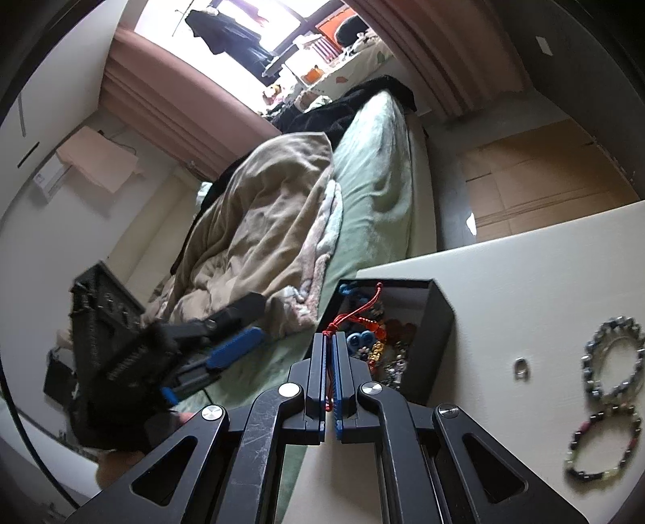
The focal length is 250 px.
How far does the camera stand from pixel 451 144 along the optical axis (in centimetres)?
102.5

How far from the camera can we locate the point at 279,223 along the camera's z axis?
1.544 ft

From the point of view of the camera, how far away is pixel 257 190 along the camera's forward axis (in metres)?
0.57

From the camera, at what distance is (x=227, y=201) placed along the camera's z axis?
2.097ft

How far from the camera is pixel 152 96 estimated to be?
1206 mm

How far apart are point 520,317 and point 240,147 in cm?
200.7

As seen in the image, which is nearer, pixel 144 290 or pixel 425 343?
pixel 425 343

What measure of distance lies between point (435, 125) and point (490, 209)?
0.87 meters

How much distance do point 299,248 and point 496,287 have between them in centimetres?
33.3

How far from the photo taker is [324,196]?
0.50 metres

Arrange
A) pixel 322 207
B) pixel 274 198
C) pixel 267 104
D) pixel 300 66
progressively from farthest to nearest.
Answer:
pixel 267 104
pixel 300 66
pixel 274 198
pixel 322 207

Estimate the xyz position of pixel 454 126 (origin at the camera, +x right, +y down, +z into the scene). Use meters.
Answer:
(0.731, -0.857, 1.081)

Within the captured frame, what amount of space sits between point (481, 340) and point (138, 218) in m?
2.42

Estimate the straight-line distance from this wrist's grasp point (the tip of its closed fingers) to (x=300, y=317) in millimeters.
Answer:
213

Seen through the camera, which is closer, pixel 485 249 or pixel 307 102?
pixel 485 249

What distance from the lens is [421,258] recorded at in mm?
264

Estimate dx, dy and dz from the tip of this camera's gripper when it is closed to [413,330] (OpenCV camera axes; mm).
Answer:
(76, 10, 76)

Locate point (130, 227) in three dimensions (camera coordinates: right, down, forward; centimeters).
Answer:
(-170.3, -43.0, 164.2)

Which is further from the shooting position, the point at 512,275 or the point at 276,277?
the point at 276,277

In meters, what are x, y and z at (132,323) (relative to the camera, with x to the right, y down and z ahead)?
(-0.174, 0.042, 0.172)

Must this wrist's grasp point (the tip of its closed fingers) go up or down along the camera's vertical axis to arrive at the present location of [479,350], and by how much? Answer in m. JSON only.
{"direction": "down", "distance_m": 0.023}

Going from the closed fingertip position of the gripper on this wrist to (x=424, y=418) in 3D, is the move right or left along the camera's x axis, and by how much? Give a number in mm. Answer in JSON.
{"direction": "right", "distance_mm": 31}

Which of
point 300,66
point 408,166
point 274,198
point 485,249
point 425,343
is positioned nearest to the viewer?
point 425,343

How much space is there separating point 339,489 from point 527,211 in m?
0.87

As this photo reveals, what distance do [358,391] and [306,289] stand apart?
0.30 meters

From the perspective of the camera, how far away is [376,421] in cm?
6.8

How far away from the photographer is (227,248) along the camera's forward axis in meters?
0.69
